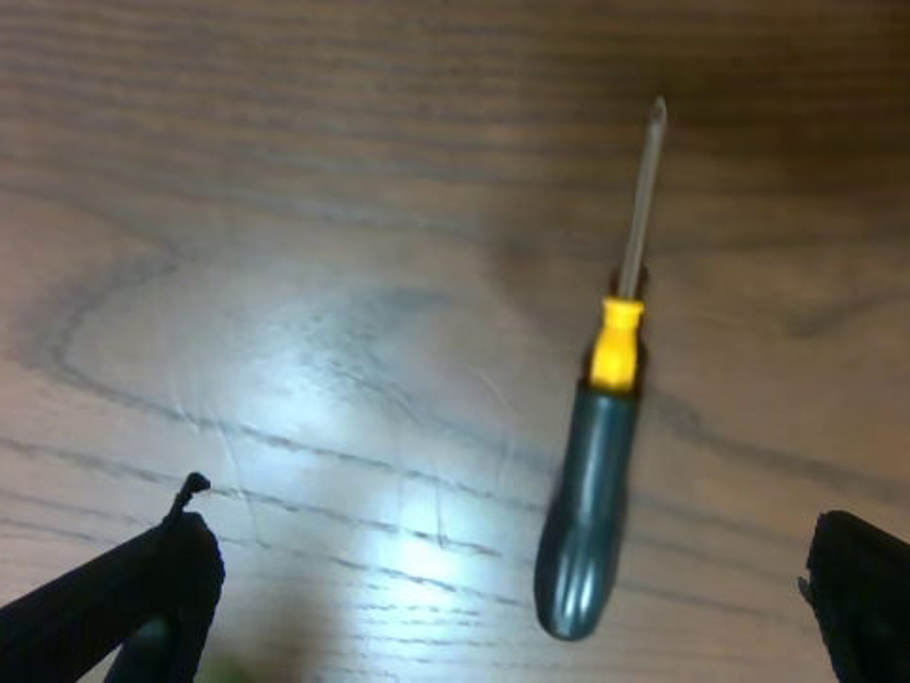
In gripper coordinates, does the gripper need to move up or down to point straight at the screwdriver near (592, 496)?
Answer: down
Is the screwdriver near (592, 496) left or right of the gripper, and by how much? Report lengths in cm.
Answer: right by 2.2
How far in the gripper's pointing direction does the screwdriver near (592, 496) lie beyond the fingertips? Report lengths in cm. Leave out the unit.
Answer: 6.2
